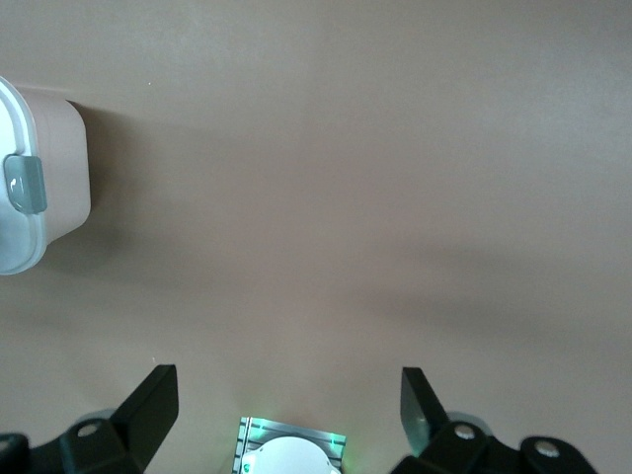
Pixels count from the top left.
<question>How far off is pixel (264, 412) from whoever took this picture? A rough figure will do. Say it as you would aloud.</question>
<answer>sixty-eight centimetres</answer>
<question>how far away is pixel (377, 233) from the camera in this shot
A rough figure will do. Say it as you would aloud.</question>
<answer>fifty-eight centimetres</answer>
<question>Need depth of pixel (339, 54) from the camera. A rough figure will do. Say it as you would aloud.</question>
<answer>fifty-one centimetres</answer>
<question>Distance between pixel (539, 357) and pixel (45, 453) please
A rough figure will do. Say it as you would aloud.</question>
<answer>sixty-nine centimetres</answer>
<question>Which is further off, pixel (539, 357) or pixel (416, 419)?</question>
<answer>pixel (539, 357)</answer>
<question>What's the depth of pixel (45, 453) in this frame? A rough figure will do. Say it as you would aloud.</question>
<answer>ten centimetres</answer>
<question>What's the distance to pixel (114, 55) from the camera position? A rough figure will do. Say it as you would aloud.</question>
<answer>fifty-three centimetres</answer>
